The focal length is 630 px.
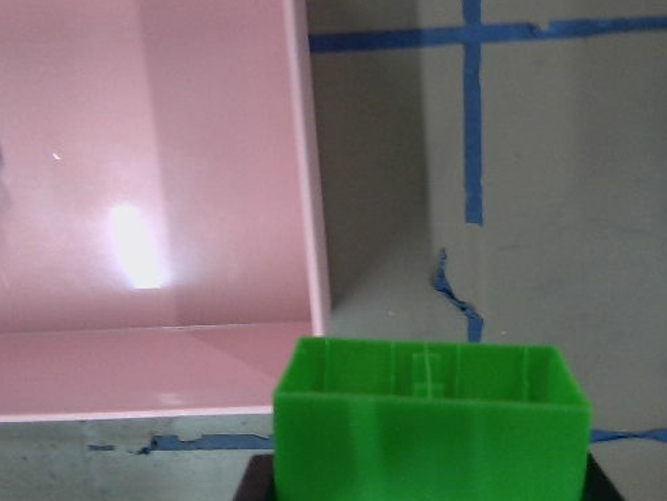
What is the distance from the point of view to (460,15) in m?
0.343

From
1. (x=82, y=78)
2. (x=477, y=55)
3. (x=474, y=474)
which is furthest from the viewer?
(x=82, y=78)

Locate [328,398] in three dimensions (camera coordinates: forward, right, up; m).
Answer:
(0.128, -0.001, -0.030)

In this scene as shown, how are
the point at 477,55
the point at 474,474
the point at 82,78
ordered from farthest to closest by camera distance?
the point at 82,78 > the point at 477,55 > the point at 474,474

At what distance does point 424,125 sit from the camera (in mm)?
356

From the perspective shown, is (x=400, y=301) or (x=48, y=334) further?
(x=48, y=334)

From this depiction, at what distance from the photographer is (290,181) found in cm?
36.8

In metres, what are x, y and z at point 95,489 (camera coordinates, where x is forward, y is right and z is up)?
(0.422, -0.155, -0.156)

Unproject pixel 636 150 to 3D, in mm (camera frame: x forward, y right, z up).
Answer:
(346, 170, 56)

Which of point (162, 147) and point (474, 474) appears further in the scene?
point (162, 147)

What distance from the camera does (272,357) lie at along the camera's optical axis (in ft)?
1.111

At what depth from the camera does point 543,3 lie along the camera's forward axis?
0.338m

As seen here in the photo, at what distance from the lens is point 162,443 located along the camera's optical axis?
411mm

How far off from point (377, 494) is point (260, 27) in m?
0.287

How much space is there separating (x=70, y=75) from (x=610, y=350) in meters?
0.353

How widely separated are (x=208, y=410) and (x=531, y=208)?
207mm

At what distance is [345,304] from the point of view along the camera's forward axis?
38.1 cm

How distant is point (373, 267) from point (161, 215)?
12.9 centimetres

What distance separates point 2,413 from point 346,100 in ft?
0.770

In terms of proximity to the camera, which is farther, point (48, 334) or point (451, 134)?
point (48, 334)

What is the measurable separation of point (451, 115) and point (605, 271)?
12.8cm

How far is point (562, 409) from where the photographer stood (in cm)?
12.3

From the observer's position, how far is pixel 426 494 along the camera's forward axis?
5.09 inches
